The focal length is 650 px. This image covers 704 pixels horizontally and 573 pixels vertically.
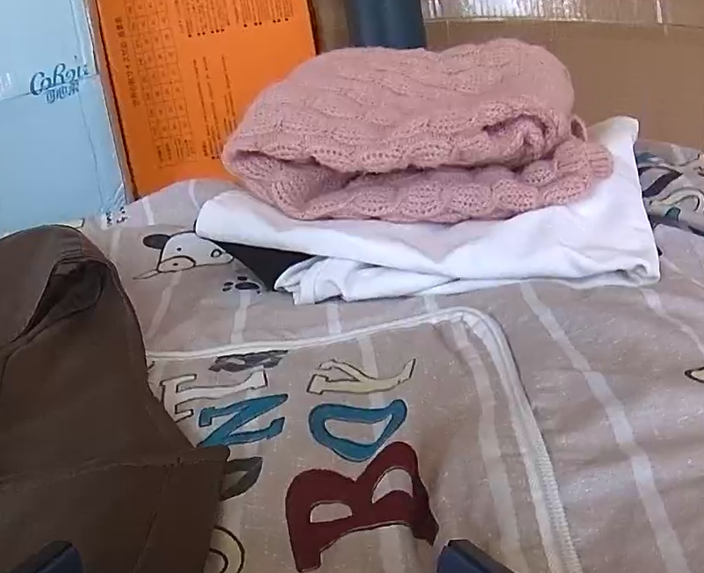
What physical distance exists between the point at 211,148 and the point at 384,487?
1.590ft

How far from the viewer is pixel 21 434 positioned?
224 mm

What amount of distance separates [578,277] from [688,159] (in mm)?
176

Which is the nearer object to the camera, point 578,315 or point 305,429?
point 305,429

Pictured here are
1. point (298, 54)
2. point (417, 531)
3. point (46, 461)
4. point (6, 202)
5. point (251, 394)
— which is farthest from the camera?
point (298, 54)

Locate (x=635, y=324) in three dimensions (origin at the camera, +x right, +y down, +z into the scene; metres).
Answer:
(0.106, 0.011, 0.229)

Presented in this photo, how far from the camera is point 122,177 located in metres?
0.560

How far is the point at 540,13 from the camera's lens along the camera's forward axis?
0.571 metres

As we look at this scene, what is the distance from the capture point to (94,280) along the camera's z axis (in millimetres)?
313

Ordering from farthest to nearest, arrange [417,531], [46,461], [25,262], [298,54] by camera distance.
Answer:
[298,54], [25,262], [46,461], [417,531]

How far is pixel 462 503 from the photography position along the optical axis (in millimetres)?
166

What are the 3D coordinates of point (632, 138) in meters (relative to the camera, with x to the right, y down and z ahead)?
(0.173, -0.095, 0.371)

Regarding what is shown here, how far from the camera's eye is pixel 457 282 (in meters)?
0.310

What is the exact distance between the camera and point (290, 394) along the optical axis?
0.775 feet

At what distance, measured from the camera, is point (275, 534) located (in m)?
0.168

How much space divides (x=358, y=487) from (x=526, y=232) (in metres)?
0.170

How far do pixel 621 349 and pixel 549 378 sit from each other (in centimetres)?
3.1

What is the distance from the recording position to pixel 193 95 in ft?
1.917

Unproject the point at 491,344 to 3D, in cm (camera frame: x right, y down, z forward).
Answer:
(5.4, 2.1, 25.2)

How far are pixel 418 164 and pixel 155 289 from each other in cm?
16.0

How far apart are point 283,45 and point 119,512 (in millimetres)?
498

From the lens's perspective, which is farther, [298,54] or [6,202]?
[298,54]
